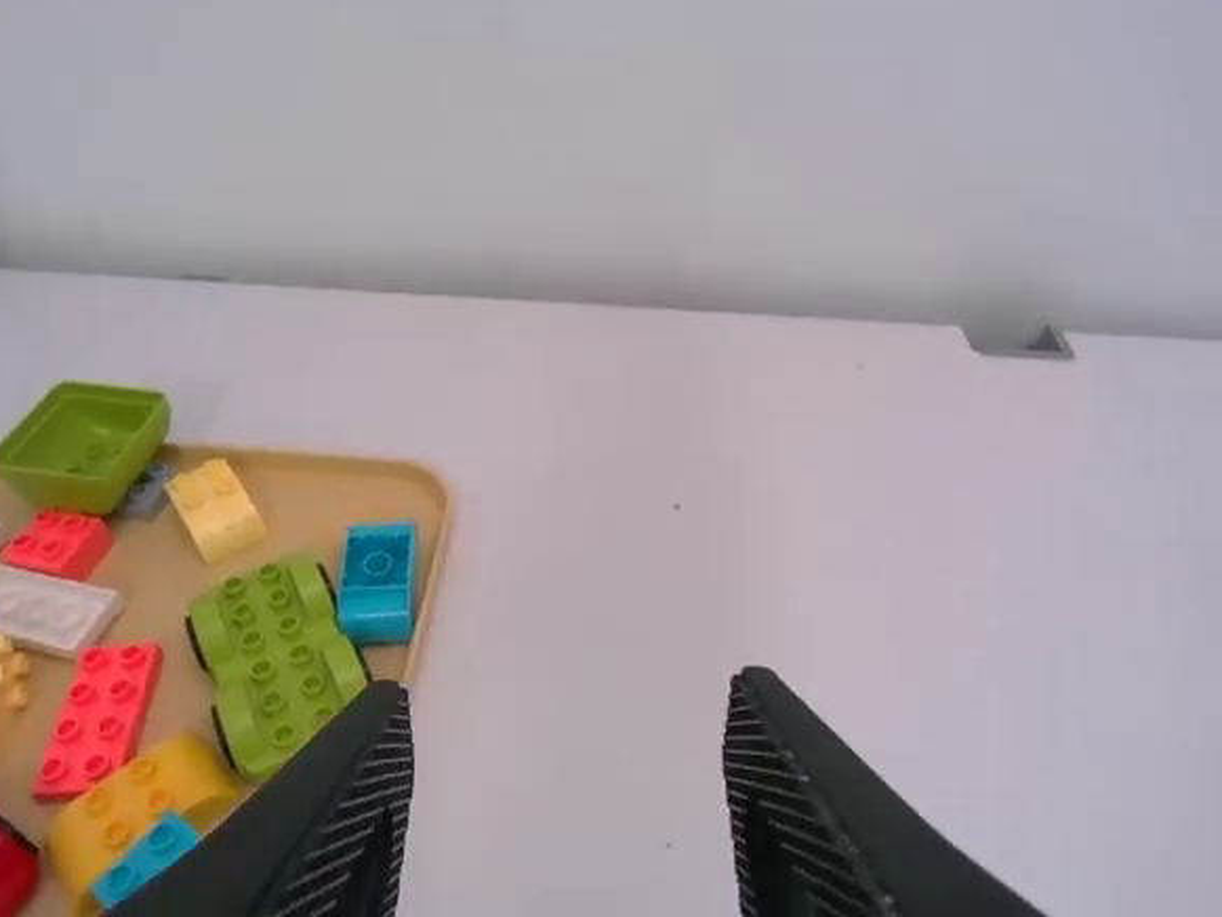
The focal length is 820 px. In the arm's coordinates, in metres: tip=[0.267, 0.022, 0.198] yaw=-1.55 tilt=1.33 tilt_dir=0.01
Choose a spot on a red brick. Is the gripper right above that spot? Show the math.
Red brick: pixel (97, 720)
Going straight down, the gripper lands: below the image
Offset right in the image: about -0.190 m
Offset up in the image: about 0.127 m
Image right, in the arm's axes = (cos(yaw), sin(yaw)) = (cos(-1.55), sin(-1.55)) = (0.021, -1.000)
Image up, in the arm's axes = (-sin(yaw), cos(yaw)) = (1.000, 0.021)
Move = offset right * image right + offset up * image up = -0.190 * (0.021, -1.000) + 0.127 * (1.000, 0.021) = (0.123, 0.193) m
New position = tip + move = (0.267, 0.022) + (0.123, 0.193) = (0.390, 0.215) m
Distance to move = sqrt(0.123^2 + 0.193^2) = 0.229 m
Lined up (within 0.02 m)? 0.229 >= 0.02, so no
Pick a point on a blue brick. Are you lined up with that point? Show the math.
Blue brick: pixel (377, 581)
Going straight down, the gripper lands: below the image
Offset right in the image: about -0.084 m
Offset up in the image: about 0.188 m
Image right, in the arm's axes = (cos(yaw), sin(yaw)) = (cos(-1.55), sin(-1.55)) = (0.021, -1.000)
Image up, in the arm's axes = (-sin(yaw), cos(yaw)) = (1.000, 0.021)
Move = offset right * image right + offset up * image up = -0.084 * (0.021, -1.000) + 0.188 * (1.000, 0.021) = (0.186, 0.088) m
New position = tip + move = (0.267, 0.022) + (0.186, 0.088) = (0.453, 0.110) m
Distance to move = sqrt(0.186^2 + 0.088^2) = 0.206 m
Lined up (within 0.02 m)? 0.206 >= 0.02, so no
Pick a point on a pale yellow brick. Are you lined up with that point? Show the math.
Pale yellow brick: pixel (215, 507)
Going straight down, the gripper lands: below the image
Offset right in the image: about -0.171 m
Offset up in the image: about 0.233 m
Image right, in the arm's axes = (cos(yaw), sin(yaw)) = (cos(-1.55), sin(-1.55)) = (0.021, -1.000)
Image up, in the arm's axes = (-sin(yaw), cos(yaw)) = (1.000, 0.021)
Move = offset right * image right + offset up * image up = -0.171 * (0.021, -1.000) + 0.233 * (1.000, 0.021) = (0.229, 0.176) m
New position = tip + move = (0.267, 0.022) + (0.229, 0.176) = (0.496, 0.198) m
Distance to move = sqrt(0.229^2 + 0.176^2) = 0.289 m
Lined up (within 0.02 m)? 0.289 >= 0.02, so no
